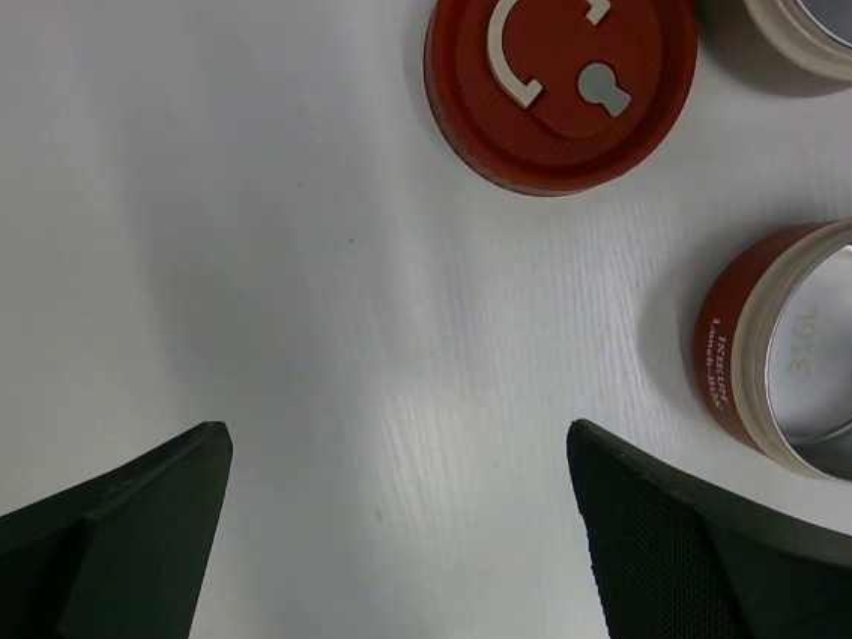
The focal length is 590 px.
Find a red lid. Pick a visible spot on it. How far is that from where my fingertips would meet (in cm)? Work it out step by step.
Where the fingertips would meet: at (393, 436), depth ~ 14.9 cm
Red lid: at (556, 92), depth ~ 24.7 cm
Forward = object depth - fingertip depth = 24.7 - 14.9 = 9.8 cm
Right of the fingertips ~ 7.0 cm
Down from the fingertips ~ -13.3 cm
Straight-line distance = sqrt(forward**2 + right**2 + down**2) = sqrt(9.8**2 + 7.0**2 + (-13.3)**2) = 17.9 cm
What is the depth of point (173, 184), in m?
0.259
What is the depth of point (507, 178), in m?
0.255
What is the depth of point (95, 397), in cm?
27.3
